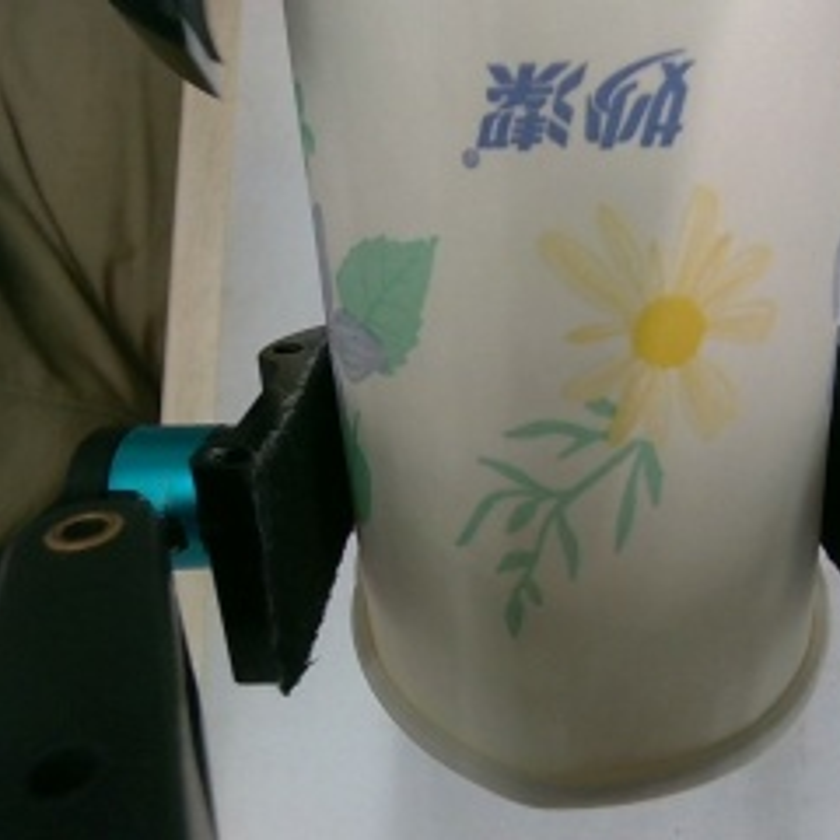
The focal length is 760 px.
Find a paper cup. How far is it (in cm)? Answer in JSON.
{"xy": [579, 155], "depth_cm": 6.6}
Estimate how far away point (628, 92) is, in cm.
6.4
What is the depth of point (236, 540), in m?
0.076
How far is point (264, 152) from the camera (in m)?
0.195
